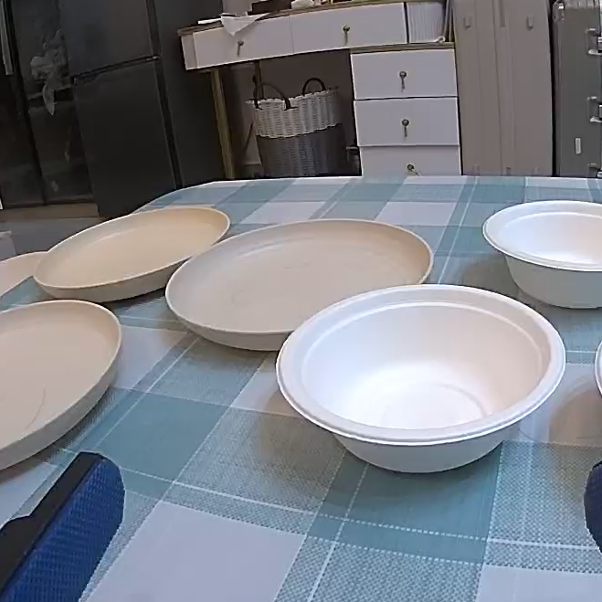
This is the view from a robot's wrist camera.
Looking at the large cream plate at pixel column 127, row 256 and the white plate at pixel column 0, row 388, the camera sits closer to the white plate.
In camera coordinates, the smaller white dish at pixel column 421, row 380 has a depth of 32.3 centimeters.
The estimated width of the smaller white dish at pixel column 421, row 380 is 13.3 centimeters.
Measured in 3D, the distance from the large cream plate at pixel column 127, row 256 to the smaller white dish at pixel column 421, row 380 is 37.8 centimeters.
